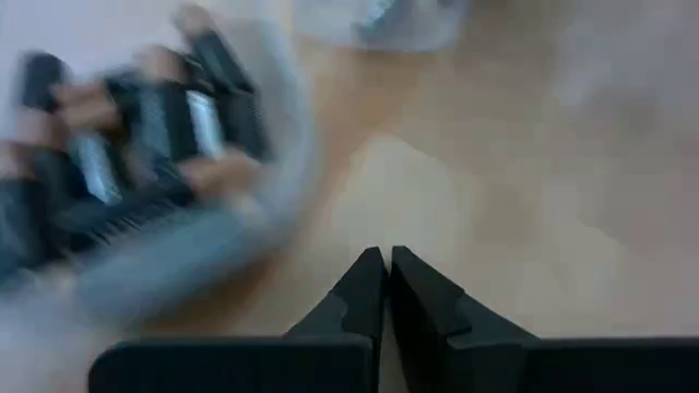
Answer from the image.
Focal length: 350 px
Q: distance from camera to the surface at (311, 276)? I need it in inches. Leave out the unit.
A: 4.2
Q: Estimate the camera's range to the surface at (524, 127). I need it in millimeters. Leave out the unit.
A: 135
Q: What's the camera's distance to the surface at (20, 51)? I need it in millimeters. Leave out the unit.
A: 152
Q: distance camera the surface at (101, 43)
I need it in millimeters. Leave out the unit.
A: 155
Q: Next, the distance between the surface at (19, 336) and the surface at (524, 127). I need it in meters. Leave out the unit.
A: 0.177
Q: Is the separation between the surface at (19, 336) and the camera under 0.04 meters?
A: no
